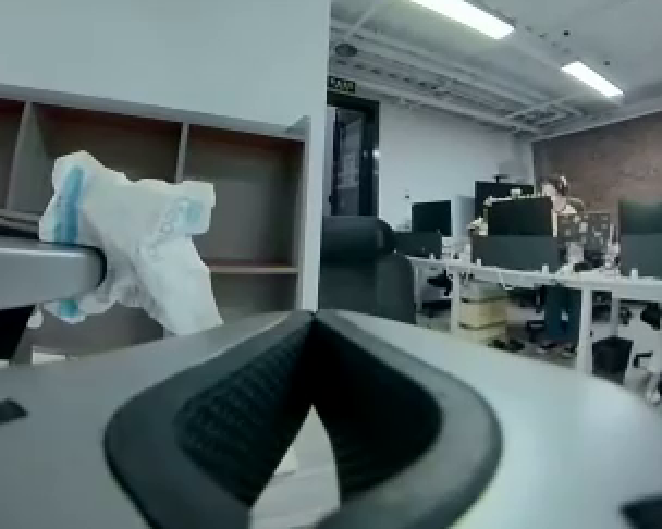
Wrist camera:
Operator: The surface at column 460, row 116 is how far from the camera in feet? Use a full sentence.
Robot: Seen from the camera, the surface at column 460, row 116 lies at a depth of 13.5 feet.
Operator: I need to know: is the surface at column 238, row 220 nearer the camera than the surface at column 475, row 186 is?
Robot: Yep.
Operator: Which object, the surface at column 371, row 162 or the surface at column 454, row 301, has more distance to the camera? Use a full sentence.
Robot: Given the surface at column 371, row 162 and the surface at column 454, row 301, the farther one from the lens is the surface at column 371, row 162.
Operator: Measure the straight-line distance from the surface at column 454, row 301 to the surface at column 538, row 133. Answer in feet. Reply in plain English.
Robot: Straight-line distance, the surface at column 454, row 301 to the surface at column 538, row 133: 10.8 feet.
Operator: What depth does the camera see the surface at column 538, row 133 at in feet? Use a full sentence.
Robot: The z-distance from the camera to the surface at column 538, row 133 is 14.2 feet.
